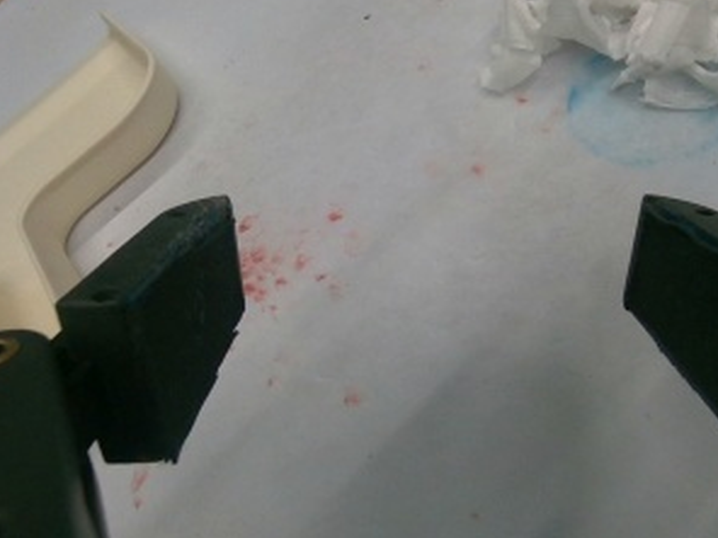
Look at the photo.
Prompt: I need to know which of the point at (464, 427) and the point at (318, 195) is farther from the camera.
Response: the point at (318, 195)

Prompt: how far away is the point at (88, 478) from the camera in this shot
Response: 5.9 centimetres

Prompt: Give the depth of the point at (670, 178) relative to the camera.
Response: 13.0 centimetres

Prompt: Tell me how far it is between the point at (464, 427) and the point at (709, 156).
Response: 9.5 centimetres

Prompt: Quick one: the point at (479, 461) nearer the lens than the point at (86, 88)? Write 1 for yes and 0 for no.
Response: 1

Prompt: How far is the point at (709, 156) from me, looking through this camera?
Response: 12.9 centimetres

